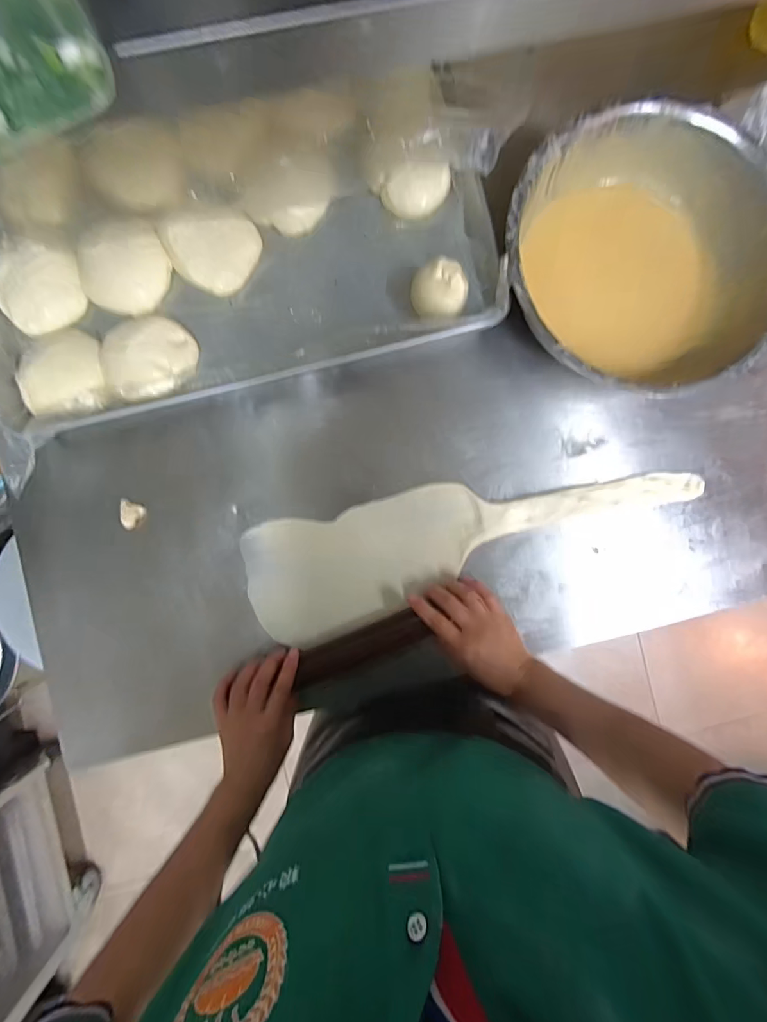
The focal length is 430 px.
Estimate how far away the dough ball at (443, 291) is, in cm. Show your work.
Edges: (440, 256), (440, 318)
True span ~ 7.5 cm
Span in pixels = 318 - 256 = 62 px
Depth = focal length * true span / span in pixels = 430 * 7.5 / 62 = 52.0 cm
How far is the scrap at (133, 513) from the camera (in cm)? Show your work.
Edges: (127, 499), (127, 530)
True span ~ 3.7 cm
Span in pixels = 530 - 499 = 31 px
Depth = focal length * true span / span in pixels = 430 * 3.7 / 31 = 51.3 cm
